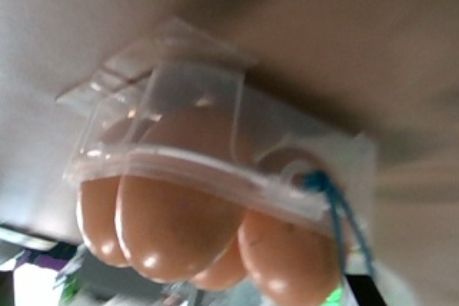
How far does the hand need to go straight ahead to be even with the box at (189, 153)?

0.6 cm

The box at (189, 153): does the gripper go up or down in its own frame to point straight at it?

up

